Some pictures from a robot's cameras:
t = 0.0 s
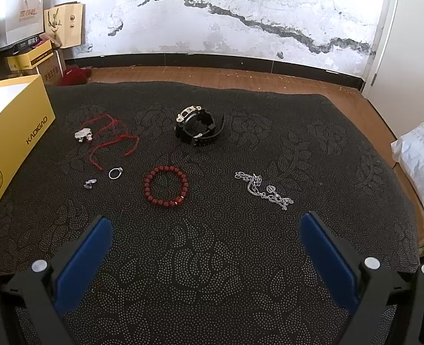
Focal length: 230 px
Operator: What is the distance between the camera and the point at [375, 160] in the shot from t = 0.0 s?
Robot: It's roughly 0.361 m from the lens.
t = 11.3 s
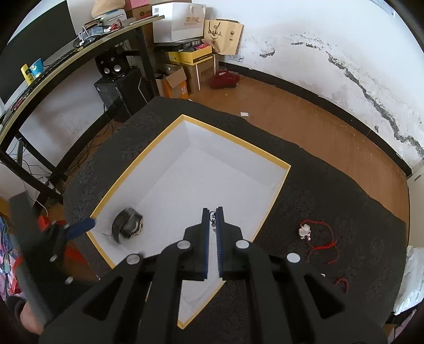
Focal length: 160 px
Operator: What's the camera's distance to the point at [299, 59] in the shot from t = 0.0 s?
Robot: Close to 1.452 m.
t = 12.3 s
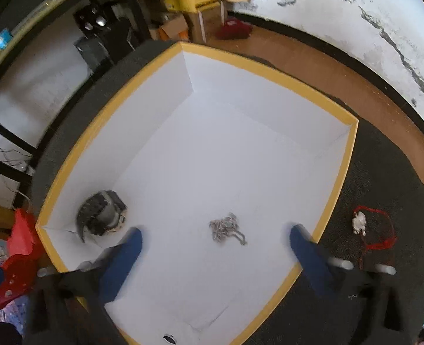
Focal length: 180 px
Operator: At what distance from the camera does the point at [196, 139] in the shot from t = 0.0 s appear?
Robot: About 0.344 m.
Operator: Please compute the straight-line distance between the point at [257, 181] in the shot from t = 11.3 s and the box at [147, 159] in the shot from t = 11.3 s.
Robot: Estimated: 0.236 m.
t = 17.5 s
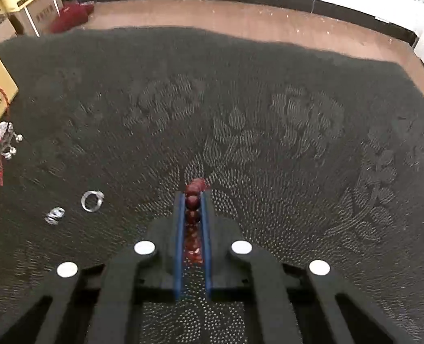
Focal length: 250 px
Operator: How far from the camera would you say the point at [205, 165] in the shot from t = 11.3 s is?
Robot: Its depth is about 0.383 m.
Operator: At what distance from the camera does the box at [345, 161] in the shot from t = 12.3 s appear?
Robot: Somewhere near 0.130 m.
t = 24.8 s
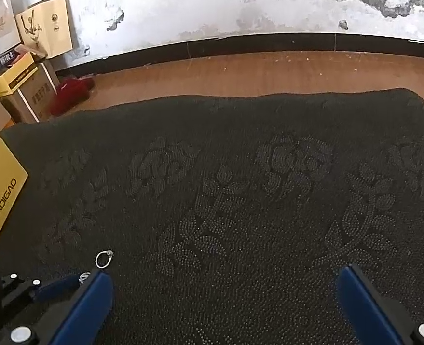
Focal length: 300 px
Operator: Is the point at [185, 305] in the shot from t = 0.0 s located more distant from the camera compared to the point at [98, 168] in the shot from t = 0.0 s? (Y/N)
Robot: N
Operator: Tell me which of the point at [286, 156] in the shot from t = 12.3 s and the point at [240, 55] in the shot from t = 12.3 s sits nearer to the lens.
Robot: Going with the point at [286, 156] in the shot from t = 12.3 s.
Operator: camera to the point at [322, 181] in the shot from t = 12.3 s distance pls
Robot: 0.166 m.
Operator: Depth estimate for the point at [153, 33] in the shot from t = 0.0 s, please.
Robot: It's roughly 1.363 m from the lens.
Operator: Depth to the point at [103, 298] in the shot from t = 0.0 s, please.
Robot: The camera is 0.200 m from the point at [103, 298] in the shot from t = 0.0 s.
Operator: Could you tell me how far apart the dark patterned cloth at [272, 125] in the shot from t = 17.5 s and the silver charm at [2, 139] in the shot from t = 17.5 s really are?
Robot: It comes to 0.330 m.
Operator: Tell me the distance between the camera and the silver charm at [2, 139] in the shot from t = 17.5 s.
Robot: Maybe 0.232 m.
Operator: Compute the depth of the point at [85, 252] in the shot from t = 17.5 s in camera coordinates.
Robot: Its depth is about 0.185 m.
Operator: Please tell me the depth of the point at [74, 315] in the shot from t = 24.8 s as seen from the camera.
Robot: About 0.077 m from the camera.
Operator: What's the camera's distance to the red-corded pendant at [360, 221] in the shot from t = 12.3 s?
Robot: The red-corded pendant at [360, 221] in the shot from t = 12.3 s sits about 0.193 m away.
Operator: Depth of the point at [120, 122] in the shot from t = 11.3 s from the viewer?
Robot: Maybe 1.135 m.
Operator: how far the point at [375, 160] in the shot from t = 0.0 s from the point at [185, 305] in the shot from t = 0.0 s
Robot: roughly 0.406 m
